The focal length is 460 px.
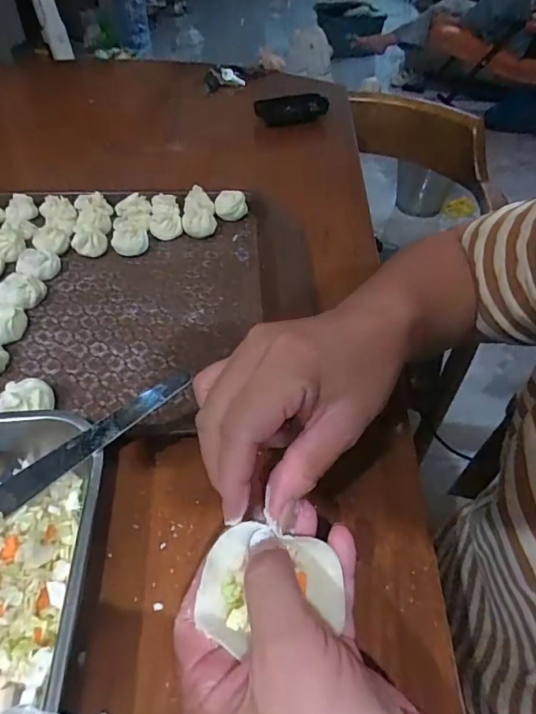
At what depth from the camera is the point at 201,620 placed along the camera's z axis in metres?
0.195

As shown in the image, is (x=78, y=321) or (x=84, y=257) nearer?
(x=78, y=321)

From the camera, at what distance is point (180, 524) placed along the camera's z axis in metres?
0.262

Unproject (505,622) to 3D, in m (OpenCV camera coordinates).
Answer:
(0.141, 0.157, 0.283)

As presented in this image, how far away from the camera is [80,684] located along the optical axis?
214 millimetres

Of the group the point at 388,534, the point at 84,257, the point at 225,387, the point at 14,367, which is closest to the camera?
the point at 225,387

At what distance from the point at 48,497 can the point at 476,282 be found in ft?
1.036

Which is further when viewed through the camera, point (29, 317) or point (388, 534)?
point (29, 317)

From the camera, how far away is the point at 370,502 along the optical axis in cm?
27.1

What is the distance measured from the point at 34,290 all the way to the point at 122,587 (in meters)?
0.235

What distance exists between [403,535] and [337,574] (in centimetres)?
6.8

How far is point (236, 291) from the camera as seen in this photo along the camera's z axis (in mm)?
394

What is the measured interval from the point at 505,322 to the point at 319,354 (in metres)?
0.198

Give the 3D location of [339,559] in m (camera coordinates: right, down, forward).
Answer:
(0.032, 0.090, 0.211)

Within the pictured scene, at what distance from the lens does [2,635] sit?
0.212m

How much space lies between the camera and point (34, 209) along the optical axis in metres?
0.459

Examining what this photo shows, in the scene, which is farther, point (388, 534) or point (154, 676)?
point (388, 534)

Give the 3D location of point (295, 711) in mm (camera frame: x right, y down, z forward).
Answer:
(8, 107, 147)

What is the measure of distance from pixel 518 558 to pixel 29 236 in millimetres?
455

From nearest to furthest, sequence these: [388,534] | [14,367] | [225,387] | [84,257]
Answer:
[225,387] < [388,534] < [14,367] < [84,257]

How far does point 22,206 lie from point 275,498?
407 millimetres

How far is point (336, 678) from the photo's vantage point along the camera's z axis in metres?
0.154

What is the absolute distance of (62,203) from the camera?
45.5 centimetres
